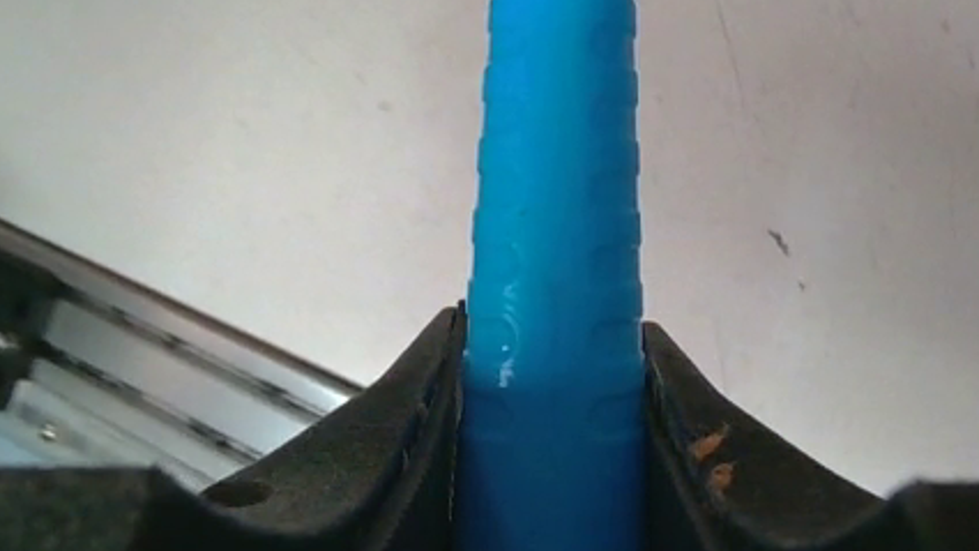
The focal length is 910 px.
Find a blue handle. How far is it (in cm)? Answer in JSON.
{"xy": [549, 492], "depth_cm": 10.0}
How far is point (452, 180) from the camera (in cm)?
38.0
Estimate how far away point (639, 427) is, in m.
0.108
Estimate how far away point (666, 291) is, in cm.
34.7
